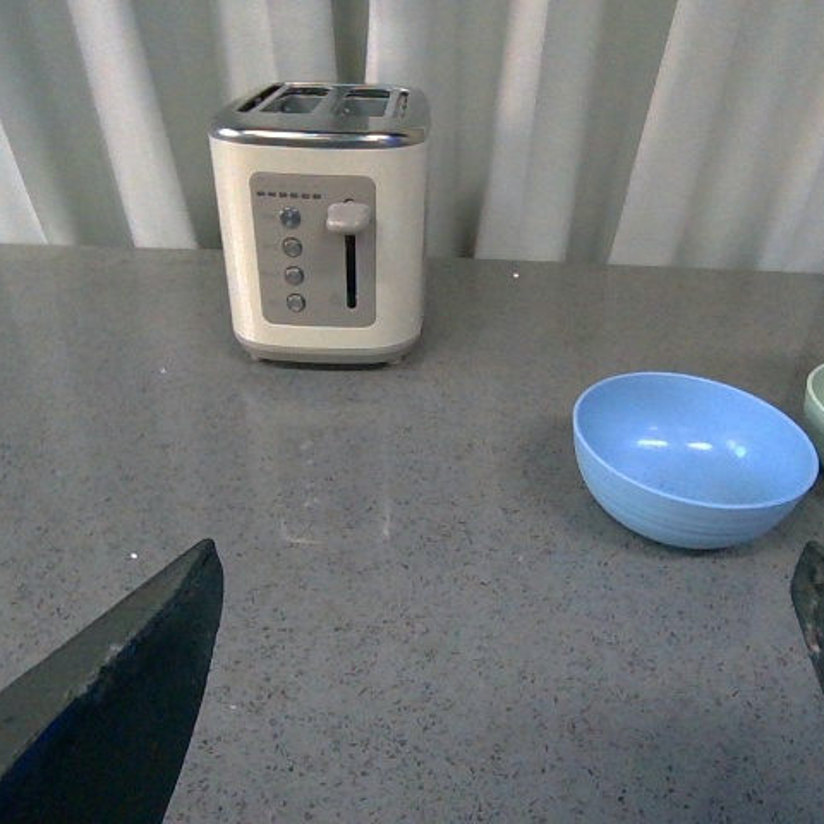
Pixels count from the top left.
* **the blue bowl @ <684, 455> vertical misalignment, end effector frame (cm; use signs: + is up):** -16.8
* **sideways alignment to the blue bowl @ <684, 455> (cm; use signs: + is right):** 15.0
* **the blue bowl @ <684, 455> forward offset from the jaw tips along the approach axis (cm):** 29.1
